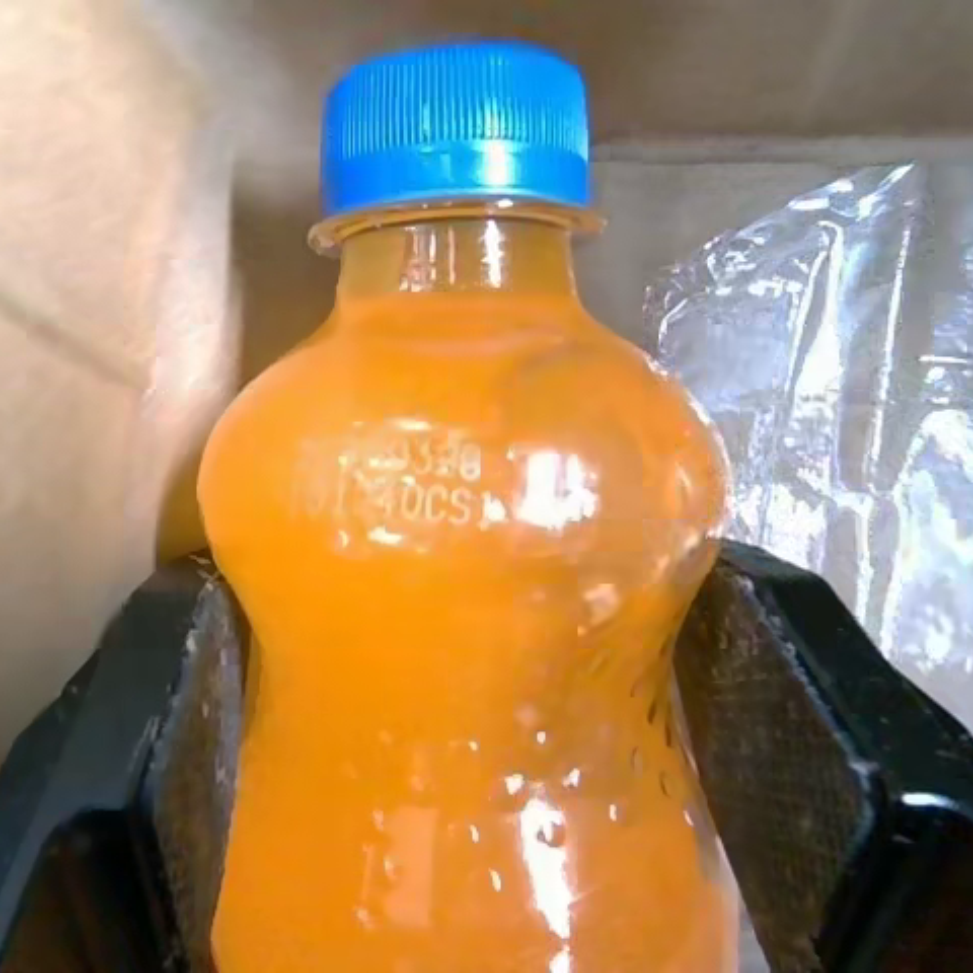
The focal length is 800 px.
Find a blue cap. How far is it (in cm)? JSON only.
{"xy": [453, 120], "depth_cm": 7.6}
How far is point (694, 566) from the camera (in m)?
0.080
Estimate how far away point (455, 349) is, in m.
0.078
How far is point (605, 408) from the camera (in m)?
0.078
